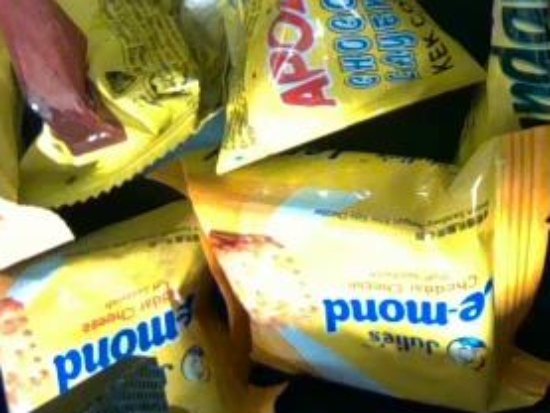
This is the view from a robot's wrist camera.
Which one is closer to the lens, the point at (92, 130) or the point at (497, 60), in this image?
point at (497, 60)

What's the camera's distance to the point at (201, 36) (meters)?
0.151

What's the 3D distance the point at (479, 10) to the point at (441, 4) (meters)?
0.009

